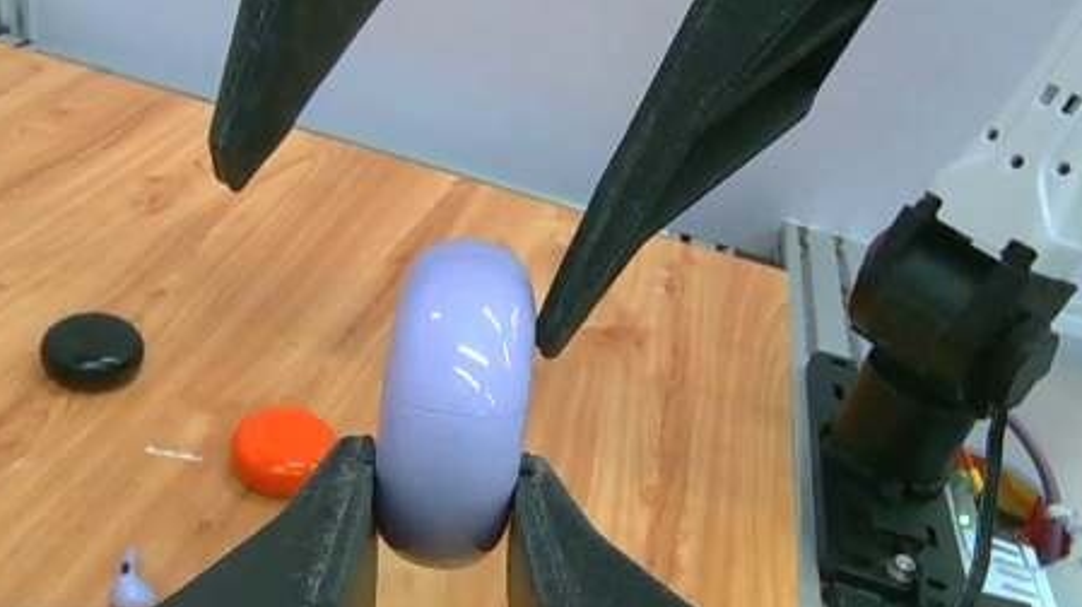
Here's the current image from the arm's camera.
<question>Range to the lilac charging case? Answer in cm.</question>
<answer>12.4cm or so.</answer>
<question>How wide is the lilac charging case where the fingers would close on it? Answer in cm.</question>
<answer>Around 1.9cm, I'd say.</answer>
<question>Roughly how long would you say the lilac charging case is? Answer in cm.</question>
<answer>Best guess, 4.6cm.</answer>
